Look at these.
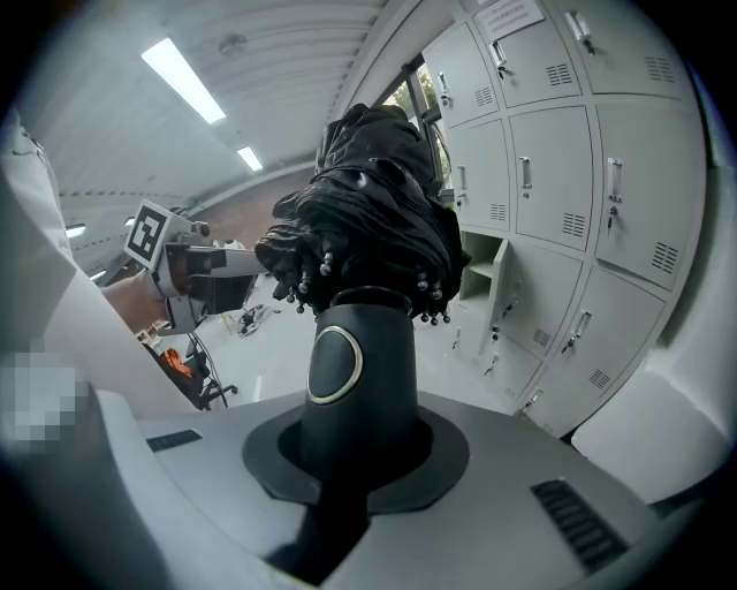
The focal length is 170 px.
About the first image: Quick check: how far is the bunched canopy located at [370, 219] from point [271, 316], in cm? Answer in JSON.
{"value_cm": 299}
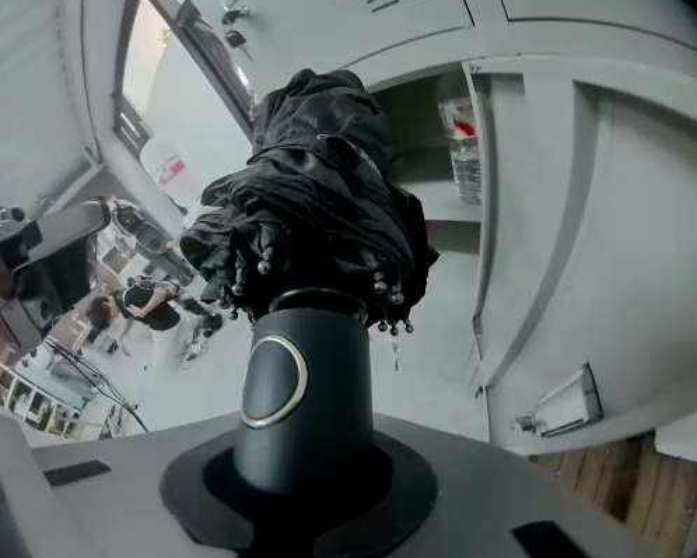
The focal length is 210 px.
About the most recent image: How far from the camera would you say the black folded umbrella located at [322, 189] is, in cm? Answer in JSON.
{"value_cm": 8}
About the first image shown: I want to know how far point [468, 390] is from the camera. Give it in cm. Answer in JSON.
{"value_cm": 100}
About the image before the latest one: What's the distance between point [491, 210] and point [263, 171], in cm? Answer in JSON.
{"value_cm": 518}
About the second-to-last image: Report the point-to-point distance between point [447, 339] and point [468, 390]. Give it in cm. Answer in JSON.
{"value_cm": 49}
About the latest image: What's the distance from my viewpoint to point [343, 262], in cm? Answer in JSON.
{"value_cm": 9}
